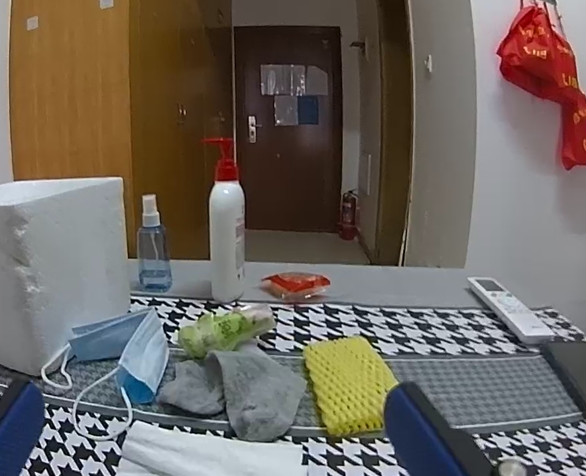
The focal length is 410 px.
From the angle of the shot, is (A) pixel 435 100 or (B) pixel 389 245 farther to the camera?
(B) pixel 389 245

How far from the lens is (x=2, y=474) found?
0.063 meters

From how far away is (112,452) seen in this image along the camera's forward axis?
23.1cm

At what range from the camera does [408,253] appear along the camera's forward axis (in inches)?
85.98

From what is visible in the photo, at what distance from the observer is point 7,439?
0.070 meters

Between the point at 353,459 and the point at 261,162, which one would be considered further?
the point at 261,162

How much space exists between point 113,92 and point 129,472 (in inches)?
58.98

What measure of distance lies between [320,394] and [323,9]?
406.6 cm

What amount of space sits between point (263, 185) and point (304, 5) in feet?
6.143

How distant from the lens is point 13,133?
1428mm

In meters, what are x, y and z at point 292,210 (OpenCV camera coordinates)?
(-0.001, -0.272, 4.045)

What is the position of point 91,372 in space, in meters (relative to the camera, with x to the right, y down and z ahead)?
(-0.178, 0.121, 0.323)

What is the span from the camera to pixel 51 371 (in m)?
0.309

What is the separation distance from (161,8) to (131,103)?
2.106ft

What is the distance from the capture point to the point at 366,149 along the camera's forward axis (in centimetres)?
351.7

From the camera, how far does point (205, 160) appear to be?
273.8 cm

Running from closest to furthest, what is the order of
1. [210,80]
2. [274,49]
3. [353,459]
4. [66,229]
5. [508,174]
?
[353,459] → [66,229] → [508,174] → [210,80] → [274,49]
